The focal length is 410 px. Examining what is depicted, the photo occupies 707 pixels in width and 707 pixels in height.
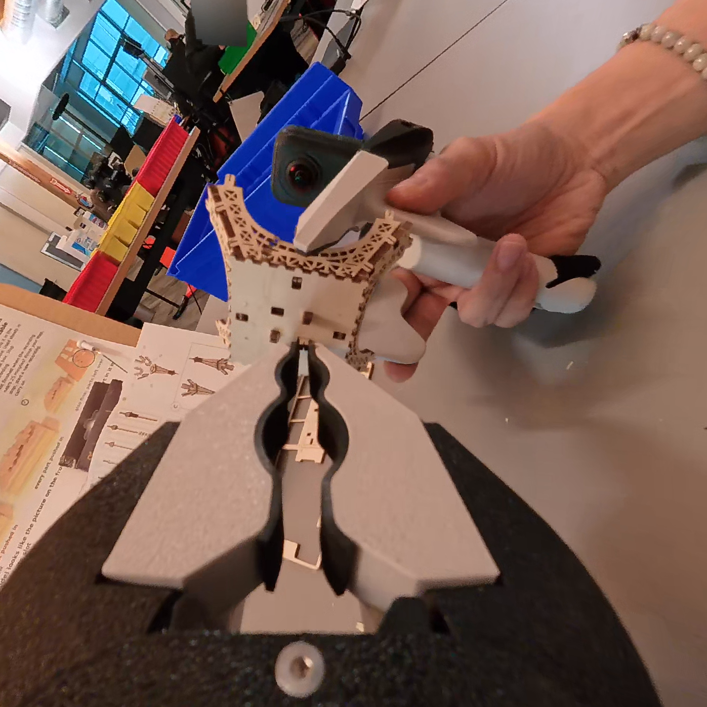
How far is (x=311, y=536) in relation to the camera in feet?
0.96

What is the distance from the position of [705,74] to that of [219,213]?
0.743ft

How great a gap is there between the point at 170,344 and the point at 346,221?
0.998 ft

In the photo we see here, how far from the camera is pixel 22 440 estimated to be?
356 mm

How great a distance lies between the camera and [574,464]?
0.688ft

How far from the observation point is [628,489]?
19.1 cm

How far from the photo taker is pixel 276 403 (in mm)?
100

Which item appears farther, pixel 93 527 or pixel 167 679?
pixel 93 527

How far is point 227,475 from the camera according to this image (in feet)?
0.26

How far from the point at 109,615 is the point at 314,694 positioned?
31 millimetres

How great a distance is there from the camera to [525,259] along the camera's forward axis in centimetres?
19.8

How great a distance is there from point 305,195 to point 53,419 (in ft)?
1.10

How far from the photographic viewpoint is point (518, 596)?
2.46 inches

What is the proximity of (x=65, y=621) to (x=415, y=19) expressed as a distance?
858 mm

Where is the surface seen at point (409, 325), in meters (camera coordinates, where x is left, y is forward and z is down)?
(-0.029, 0.238, -0.015)

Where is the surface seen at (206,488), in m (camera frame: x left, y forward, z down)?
(0.029, 0.074, 0.026)

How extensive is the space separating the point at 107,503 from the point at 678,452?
0.22 meters

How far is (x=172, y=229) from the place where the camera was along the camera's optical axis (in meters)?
1.95

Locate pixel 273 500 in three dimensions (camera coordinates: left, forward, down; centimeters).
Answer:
(1.6, 7.3, 2.8)
